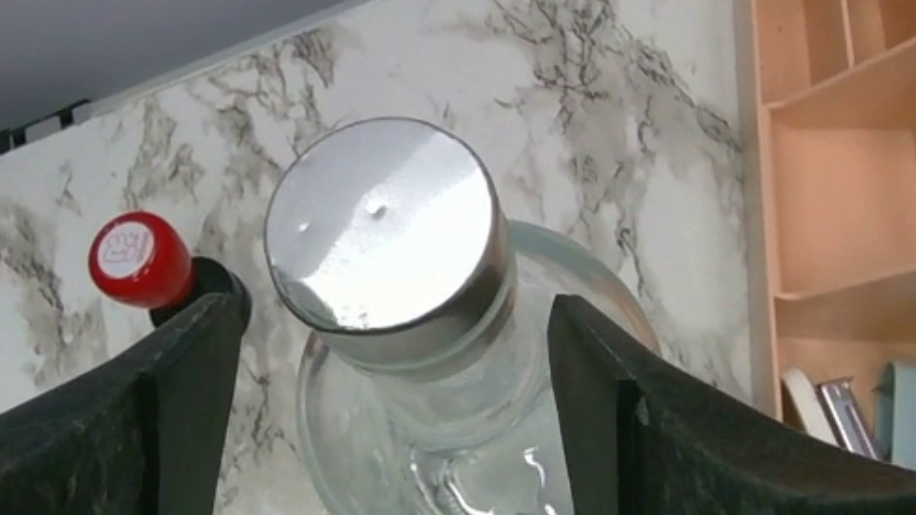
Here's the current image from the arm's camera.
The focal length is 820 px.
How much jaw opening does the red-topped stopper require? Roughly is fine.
4 centimeters
